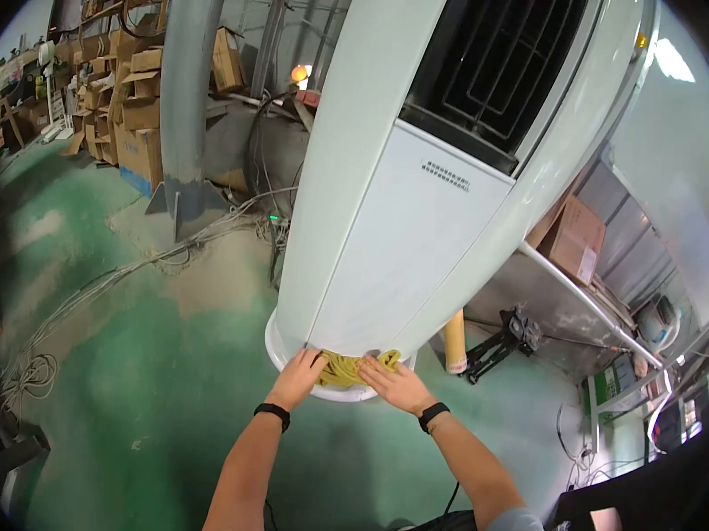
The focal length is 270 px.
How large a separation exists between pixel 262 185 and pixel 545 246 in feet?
3.50

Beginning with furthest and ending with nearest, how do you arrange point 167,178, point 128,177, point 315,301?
point 128,177 > point 167,178 > point 315,301

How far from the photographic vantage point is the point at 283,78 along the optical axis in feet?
2.96

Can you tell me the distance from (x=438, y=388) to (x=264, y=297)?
634mm

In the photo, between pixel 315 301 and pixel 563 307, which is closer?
pixel 315 301

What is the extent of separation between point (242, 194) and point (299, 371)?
818 millimetres

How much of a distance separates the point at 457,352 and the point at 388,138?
749 millimetres

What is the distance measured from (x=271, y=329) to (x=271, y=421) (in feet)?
1.32

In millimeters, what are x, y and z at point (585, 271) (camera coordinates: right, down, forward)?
(908, 19, 783)

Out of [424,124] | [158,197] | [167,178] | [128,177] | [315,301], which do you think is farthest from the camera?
[128,177]

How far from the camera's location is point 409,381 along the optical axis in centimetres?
46.8

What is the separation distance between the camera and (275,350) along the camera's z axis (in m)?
0.72

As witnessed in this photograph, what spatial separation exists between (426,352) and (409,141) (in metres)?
0.80

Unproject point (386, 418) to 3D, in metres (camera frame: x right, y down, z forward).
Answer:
(0.097, 0.447, 0.704)

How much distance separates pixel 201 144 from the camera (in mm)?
772

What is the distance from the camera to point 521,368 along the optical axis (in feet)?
3.24

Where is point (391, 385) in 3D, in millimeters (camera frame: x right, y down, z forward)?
(69, 221, 465)

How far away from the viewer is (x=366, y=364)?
499mm

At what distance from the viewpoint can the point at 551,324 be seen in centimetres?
90.0

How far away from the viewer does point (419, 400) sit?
0.45m

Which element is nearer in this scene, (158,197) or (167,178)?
(167,178)

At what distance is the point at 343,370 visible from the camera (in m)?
0.50

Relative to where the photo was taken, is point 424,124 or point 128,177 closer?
point 424,124
